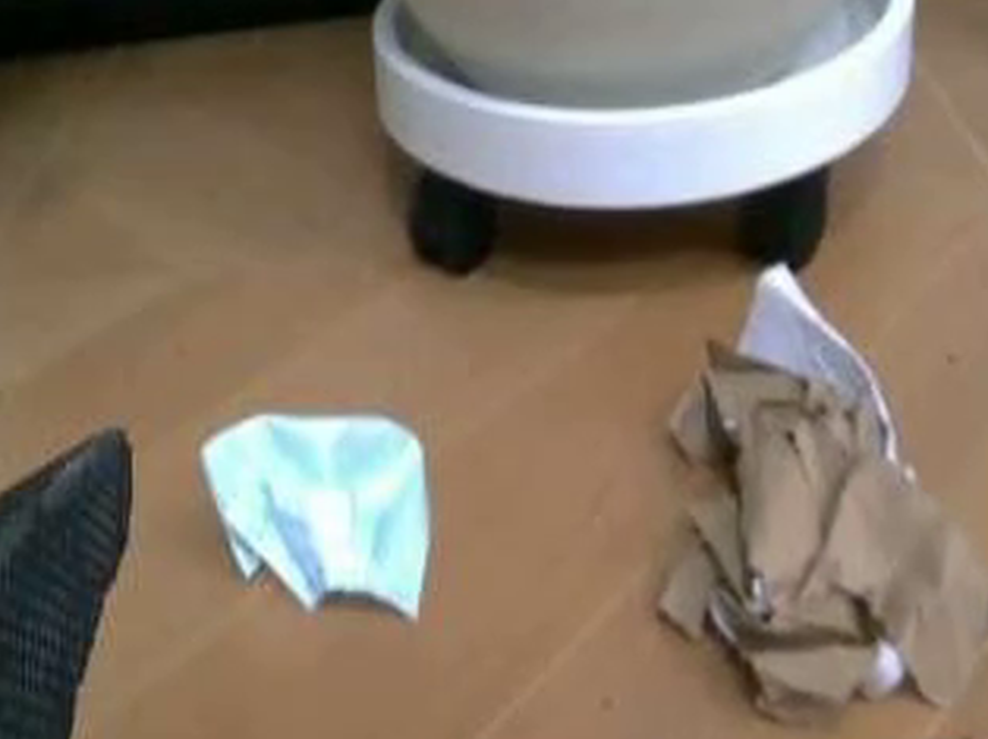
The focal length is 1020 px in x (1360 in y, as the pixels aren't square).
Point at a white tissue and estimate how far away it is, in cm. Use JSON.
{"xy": [319, 495], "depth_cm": 53.9}
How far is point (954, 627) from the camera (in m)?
0.449
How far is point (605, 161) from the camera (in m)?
0.634
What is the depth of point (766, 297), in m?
0.561
